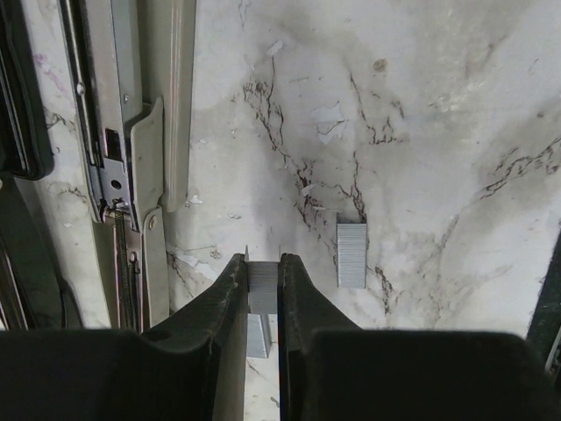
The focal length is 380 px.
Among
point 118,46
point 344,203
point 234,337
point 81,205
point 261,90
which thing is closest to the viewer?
point 234,337

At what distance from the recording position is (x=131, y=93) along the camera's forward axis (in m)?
0.123

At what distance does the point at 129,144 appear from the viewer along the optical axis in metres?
0.128

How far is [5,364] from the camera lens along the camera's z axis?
0.105ft

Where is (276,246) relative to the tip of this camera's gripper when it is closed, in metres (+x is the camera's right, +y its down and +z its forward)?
(0.003, -0.004, 0.024)

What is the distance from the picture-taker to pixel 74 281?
209 millimetres

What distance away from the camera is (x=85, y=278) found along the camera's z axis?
0.206 meters

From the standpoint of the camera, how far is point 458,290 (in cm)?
17.1

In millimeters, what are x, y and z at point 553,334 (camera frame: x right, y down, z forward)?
(137, 62, 185)

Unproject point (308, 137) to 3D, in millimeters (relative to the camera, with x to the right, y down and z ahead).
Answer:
(10, -27, 142)

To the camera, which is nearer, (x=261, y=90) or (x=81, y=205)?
(x=261, y=90)

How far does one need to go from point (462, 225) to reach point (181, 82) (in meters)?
0.122

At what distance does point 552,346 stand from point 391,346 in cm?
21.6

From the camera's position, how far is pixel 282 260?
0.445ft

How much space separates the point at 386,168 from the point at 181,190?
0.084m

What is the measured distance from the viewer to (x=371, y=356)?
32 millimetres

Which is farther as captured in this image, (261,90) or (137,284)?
(137,284)

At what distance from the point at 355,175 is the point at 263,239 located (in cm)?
5.2

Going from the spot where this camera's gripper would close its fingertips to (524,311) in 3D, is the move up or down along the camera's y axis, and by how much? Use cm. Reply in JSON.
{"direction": "down", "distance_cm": 2.6}

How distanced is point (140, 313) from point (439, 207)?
0.467 feet

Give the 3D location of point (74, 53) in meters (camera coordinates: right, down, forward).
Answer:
(-0.060, -0.046, 0.111)

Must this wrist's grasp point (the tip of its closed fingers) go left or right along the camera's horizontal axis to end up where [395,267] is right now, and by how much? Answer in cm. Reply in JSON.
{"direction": "right", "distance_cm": 5.6}

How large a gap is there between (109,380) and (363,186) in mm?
130

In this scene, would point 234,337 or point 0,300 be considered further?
point 0,300

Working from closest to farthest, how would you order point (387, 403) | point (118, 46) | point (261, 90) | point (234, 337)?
point (387, 403)
point (234, 337)
point (118, 46)
point (261, 90)

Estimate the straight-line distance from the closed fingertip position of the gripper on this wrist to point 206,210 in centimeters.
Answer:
4.0

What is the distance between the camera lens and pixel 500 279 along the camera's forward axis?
164mm
